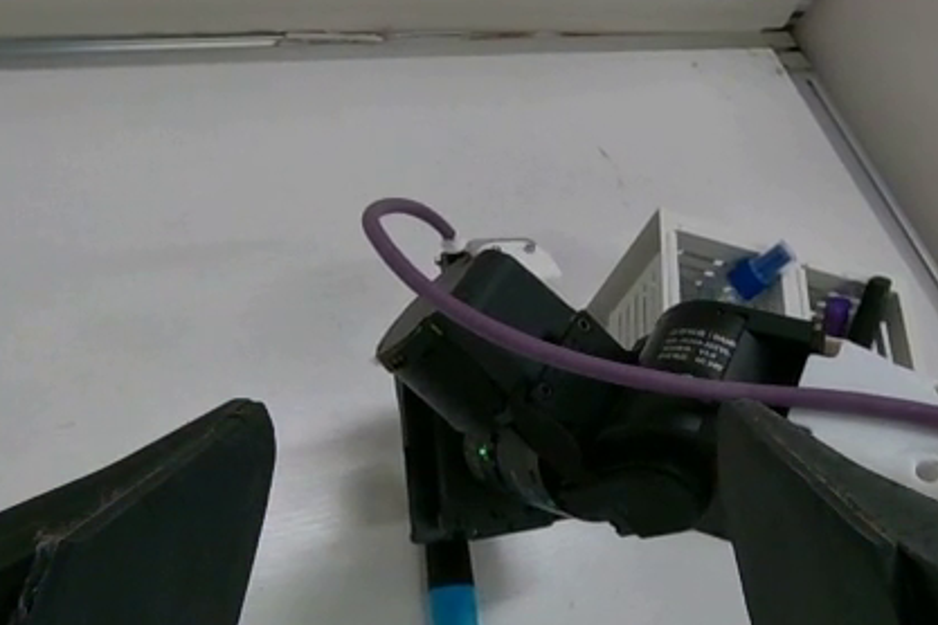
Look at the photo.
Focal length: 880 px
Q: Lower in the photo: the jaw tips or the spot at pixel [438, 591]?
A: In the photo, the spot at pixel [438, 591] appears lower than the jaw tips.
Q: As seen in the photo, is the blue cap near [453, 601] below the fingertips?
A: Yes.
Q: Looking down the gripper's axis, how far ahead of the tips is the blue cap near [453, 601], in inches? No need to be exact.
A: It's 4 in.
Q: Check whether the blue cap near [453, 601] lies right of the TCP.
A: no
